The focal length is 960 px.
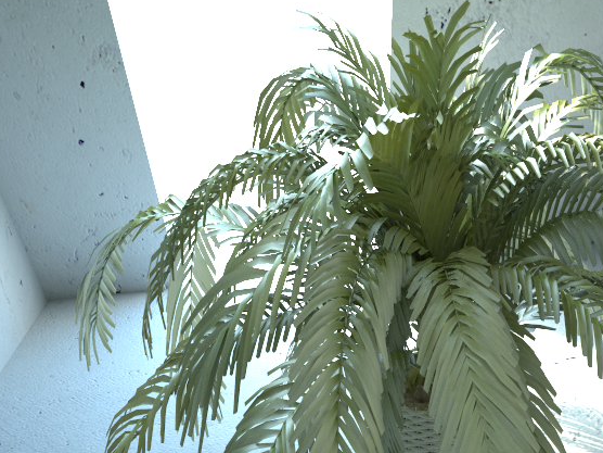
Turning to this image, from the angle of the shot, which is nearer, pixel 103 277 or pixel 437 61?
pixel 437 61

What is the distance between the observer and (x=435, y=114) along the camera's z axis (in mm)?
1404

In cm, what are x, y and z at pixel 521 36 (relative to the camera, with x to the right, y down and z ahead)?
(56, -48, 241)

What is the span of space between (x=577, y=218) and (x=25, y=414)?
1.47 m

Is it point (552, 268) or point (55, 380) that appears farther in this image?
point (55, 380)

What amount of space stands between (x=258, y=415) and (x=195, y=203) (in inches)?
13.5

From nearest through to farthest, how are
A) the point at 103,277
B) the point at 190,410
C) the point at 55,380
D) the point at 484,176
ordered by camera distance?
1. the point at 190,410
2. the point at 484,176
3. the point at 103,277
4. the point at 55,380

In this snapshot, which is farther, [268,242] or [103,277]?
[103,277]

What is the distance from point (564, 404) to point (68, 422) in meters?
1.11

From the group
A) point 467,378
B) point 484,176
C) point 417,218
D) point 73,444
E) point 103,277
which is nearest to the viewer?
point 467,378

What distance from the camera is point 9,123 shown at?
98.6 inches

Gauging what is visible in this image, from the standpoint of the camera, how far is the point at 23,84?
2405mm

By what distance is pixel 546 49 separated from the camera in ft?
8.06

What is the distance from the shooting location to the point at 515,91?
1.54m

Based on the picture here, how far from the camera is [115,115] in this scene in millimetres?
2514

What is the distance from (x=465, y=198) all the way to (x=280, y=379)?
49cm

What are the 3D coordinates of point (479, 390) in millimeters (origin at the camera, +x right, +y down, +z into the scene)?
(230, 210, 1233)

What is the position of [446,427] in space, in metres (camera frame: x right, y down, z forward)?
(0.18, 0.24, 1.17)

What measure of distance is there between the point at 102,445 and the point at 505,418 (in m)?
1.18

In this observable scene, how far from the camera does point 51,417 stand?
7.44 ft

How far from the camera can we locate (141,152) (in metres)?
2.63

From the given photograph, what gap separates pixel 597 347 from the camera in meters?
1.20

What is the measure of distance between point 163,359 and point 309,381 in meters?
1.44
